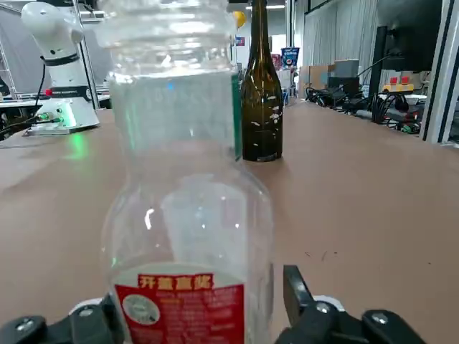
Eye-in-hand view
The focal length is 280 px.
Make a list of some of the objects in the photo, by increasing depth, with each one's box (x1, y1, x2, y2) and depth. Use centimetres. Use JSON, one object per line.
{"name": "brown glass bottle", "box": [242, 0, 283, 162], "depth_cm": 51.4}
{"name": "black monitor", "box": [377, 0, 443, 71], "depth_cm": 108.0}
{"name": "blue snack bag", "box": [281, 47, 300, 67], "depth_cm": 135.3}
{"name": "gray box", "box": [334, 59, 359, 77], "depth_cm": 143.3}

